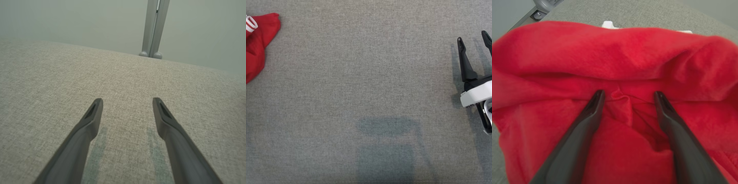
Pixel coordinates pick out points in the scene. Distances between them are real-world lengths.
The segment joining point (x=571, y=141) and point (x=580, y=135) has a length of 0.6 centimeters.
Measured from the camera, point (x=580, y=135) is 7.2 centimeters away.
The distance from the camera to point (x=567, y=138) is 6.9 centimeters.
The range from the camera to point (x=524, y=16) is 44.3 centimeters.
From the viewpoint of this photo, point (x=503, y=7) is 37.3 centimeters away.
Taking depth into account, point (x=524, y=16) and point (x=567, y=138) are 55.9 centimeters apart.
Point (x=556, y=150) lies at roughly 6.4 centimeters from the camera.
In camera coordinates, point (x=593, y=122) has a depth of 8.4 centimeters.
